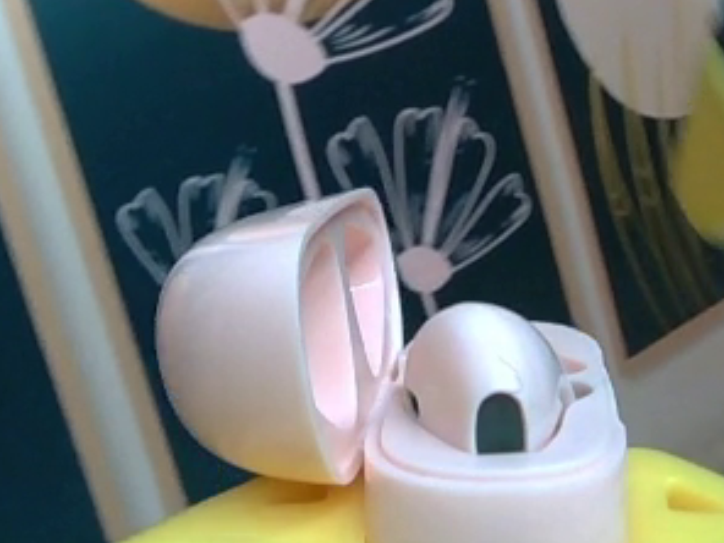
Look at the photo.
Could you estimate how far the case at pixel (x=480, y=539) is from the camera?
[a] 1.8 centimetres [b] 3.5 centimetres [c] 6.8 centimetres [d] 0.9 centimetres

[c]

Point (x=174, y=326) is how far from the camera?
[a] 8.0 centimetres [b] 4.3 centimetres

[a]

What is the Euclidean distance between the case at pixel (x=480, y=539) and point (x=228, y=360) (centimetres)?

2.3 centimetres

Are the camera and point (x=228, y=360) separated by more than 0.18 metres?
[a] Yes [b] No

[b]

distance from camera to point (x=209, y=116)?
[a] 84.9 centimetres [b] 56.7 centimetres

[b]

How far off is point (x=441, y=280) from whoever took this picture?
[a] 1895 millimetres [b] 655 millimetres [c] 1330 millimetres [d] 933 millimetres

[b]

